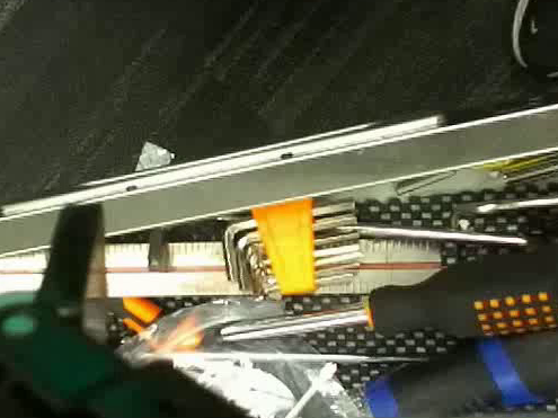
Please compute the straight-line distance between the point at [59, 16] and the orange-dotted screwdriver at [466, 301]. I need it in mm. Roughly is fine. Say it as you would aloud.
eight hundred fifty-four millimetres
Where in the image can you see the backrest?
can't see any backrest
how far away is the point at [451, 86] from the camera in this shot
I need it in mm. Roughly is fine. Say it as you would aloud.
one thousand thirty-one millimetres
